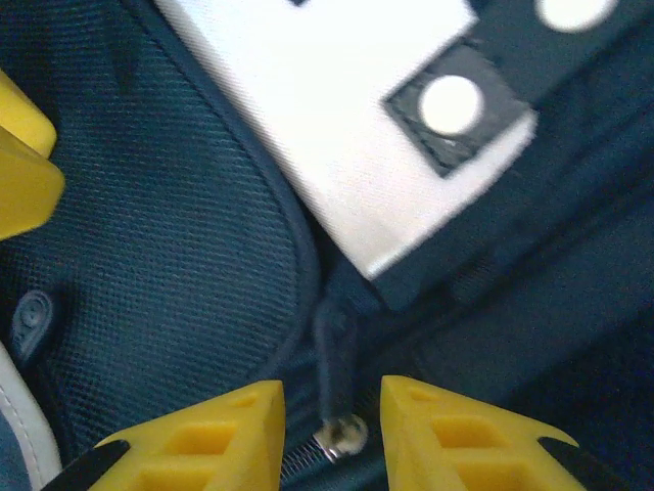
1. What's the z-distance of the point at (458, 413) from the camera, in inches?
2.8
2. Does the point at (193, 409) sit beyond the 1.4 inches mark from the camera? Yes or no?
Yes.
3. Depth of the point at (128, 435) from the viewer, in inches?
2.6
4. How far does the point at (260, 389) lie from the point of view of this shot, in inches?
3.3
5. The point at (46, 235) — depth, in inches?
5.5
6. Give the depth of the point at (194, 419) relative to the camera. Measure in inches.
2.8
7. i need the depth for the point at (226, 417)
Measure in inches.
2.8
